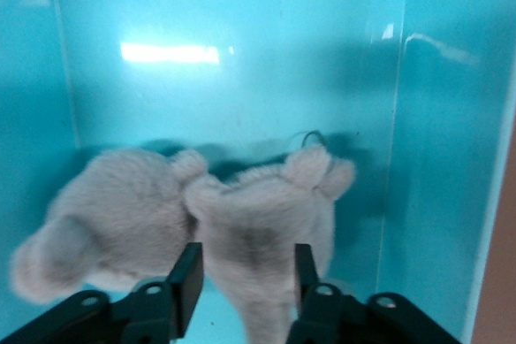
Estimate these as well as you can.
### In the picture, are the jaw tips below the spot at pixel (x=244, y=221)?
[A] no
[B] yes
[B] yes

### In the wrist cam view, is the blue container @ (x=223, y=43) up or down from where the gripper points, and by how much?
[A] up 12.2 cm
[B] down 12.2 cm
[A] up 12.2 cm

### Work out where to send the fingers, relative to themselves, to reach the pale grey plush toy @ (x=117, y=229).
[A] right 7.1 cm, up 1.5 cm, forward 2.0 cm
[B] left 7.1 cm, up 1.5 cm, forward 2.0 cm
[B] left 7.1 cm, up 1.5 cm, forward 2.0 cm

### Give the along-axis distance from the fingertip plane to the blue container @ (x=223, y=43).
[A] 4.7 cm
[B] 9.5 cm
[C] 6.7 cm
[C] 6.7 cm

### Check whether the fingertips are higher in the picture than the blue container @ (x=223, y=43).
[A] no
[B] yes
[A] no

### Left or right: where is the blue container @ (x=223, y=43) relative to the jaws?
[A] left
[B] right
[A] left

